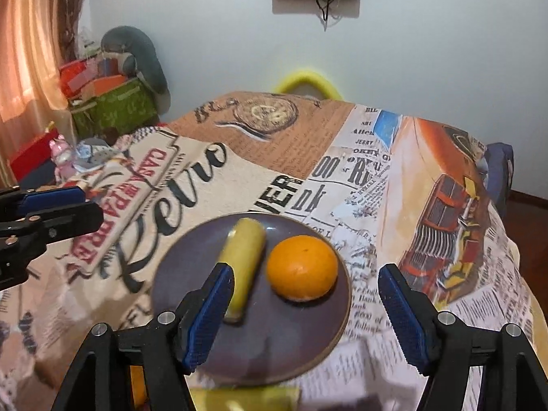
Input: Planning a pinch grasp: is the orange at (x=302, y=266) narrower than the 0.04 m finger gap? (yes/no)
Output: No
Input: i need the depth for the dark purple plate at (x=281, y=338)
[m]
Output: 0.193 m
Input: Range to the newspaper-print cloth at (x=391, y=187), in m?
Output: 0.341 m
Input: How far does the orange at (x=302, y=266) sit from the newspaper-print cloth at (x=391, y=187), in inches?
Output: 7.9 in
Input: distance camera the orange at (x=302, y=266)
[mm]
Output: 206 mm
